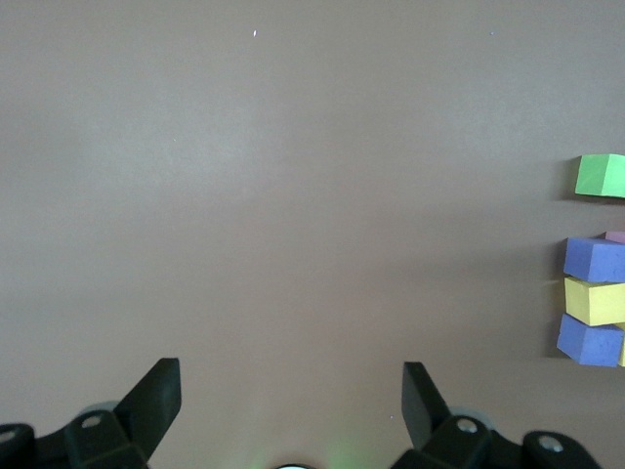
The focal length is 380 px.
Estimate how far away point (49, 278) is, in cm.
65.5
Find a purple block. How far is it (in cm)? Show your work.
Pixel: (596, 346)
Edge pixels: (584, 363), (593, 326)
Apparent span = √((593 - 584)² + (363 - 326)²) = 38 px
Physical span ≈ 6.1 cm
Depth = focal length × physical span / apparent span = 380 × 6.1 / 38 = 61.0 cm
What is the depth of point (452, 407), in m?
0.678
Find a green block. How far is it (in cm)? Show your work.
Pixel: (602, 171)
Edge pixels: (600, 154), (600, 195)
Apparent span = 195 - 154 = 41 px
Physical span ≈ 6.1 cm
Depth = focal length × physical span / apparent span = 380 × 6.1 / 41 = 56.5 cm
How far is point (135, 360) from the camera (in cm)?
67.8
